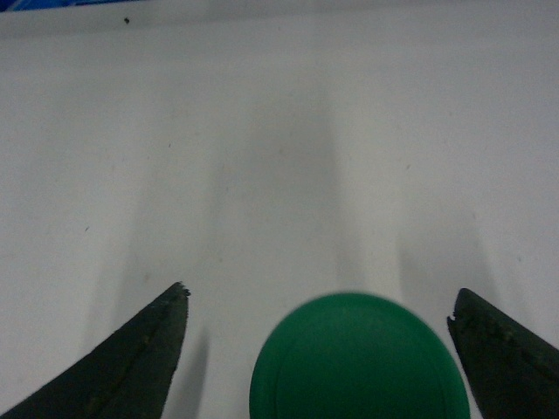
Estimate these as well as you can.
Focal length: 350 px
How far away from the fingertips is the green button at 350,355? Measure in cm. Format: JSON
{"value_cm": 2.6}
